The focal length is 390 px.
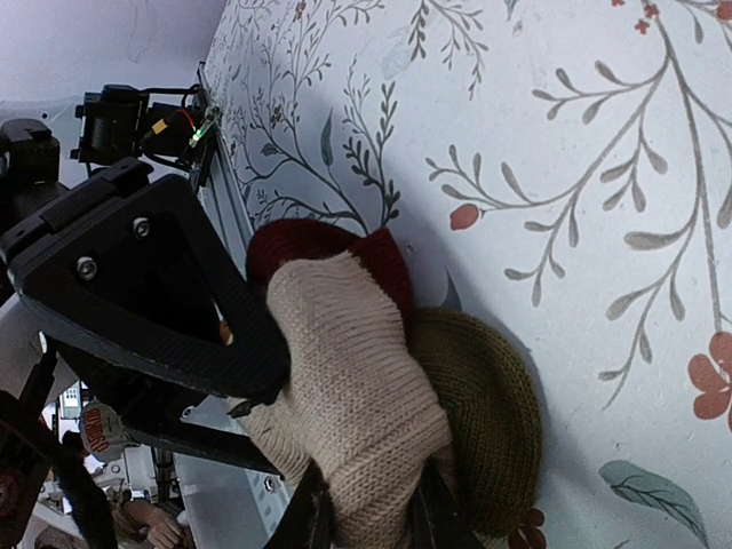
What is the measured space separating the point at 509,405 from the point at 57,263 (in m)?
0.12

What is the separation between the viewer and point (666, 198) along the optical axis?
0.06 meters

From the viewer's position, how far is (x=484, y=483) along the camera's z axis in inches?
3.43

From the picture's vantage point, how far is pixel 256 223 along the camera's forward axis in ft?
0.78

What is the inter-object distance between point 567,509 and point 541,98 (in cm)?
10.0

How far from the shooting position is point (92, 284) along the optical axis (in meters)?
0.09

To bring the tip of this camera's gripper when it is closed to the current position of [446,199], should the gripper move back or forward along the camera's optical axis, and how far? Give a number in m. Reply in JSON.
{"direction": "forward", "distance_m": 0.018}

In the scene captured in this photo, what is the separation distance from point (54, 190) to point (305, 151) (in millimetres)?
136

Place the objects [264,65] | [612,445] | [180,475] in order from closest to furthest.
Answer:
[612,445], [264,65], [180,475]

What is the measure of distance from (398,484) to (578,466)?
41mm

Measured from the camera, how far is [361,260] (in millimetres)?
117

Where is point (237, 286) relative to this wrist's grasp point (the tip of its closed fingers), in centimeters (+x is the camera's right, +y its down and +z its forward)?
(-3.6, -4.8, 0.6)

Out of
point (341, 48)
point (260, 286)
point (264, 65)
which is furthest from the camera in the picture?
point (264, 65)

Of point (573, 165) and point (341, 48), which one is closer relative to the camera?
point (573, 165)

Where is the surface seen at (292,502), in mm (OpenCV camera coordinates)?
(-16, 48, 70)

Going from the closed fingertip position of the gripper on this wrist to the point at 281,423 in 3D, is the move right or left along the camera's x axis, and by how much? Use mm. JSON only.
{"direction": "left", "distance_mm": 22}

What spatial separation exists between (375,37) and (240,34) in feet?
0.92

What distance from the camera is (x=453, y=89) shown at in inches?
4.30

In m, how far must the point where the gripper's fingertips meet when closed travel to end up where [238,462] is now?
0.06

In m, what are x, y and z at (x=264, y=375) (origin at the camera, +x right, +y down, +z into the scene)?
(-0.024, 0.024, 0.086)

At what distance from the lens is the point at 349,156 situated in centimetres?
15.4

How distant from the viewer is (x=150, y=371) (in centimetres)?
8.6

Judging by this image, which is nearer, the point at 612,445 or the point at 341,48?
the point at 612,445

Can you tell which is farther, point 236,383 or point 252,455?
point 252,455

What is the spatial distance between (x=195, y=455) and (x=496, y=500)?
10.9cm

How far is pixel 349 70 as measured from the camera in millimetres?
159

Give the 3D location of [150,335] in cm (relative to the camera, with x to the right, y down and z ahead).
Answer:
(-5.3, 1.6, 8.4)
